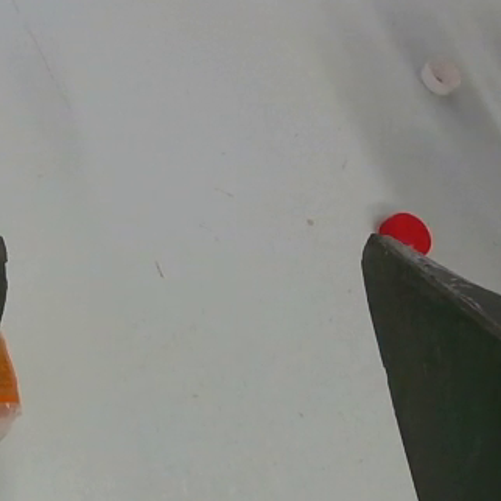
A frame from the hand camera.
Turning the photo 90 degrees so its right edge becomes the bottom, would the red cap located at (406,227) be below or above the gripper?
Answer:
below
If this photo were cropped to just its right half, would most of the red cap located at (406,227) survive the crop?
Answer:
yes
